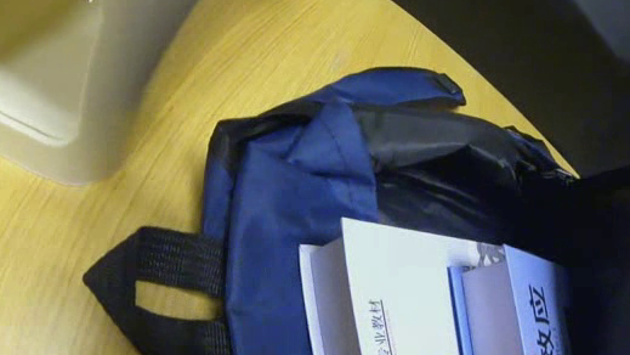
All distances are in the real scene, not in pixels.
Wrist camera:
* **the spot at pixel <321, 272>–the spot at pixel <423, 21> distance:** 0.404 metres
* **depth of the spot at pixel <151, 142>:** 0.187 metres
* **3D dist the spot at pixel <313, 156> to the spot at pixel <154, 281>:** 0.101 metres
* **the spot at pixel <423, 21> camera distance:** 0.434 metres
* **the spot at pixel <321, 272> z distance from camera:** 0.155 metres
* **the spot at pixel <154, 281> depth:** 0.144 metres
* **spatial distance the spot at pixel <283, 235> to the spot at pixel <151, 142>:** 0.090 metres
* **the spot at pixel <283, 235> camera range:** 0.169 metres
